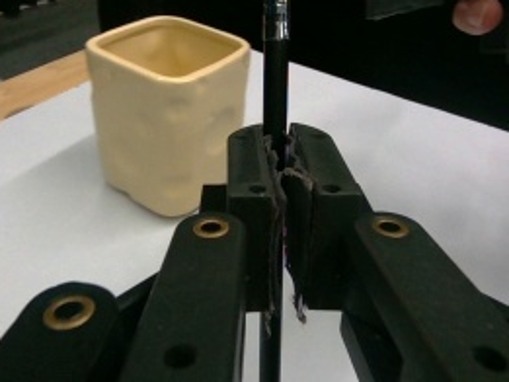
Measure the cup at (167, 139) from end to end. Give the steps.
True span ≈ 14.0 cm
Edge pixels: (167, 16), (167, 215)
Span in pixels = 215 − 16 = 199 px
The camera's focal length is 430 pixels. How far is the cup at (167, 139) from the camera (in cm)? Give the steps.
Distance from the camera = focal length × true span ÷ span in pixels = 430 × 14.0 ÷ 199 = 30.3 cm
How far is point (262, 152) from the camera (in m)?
0.091
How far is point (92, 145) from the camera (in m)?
0.356
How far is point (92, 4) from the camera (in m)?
2.375
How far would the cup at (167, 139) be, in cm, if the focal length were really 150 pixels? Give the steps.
Distance from the camera = focal length × true span ÷ span in pixels = 150 × 14.0 ÷ 199 = 10.6 cm
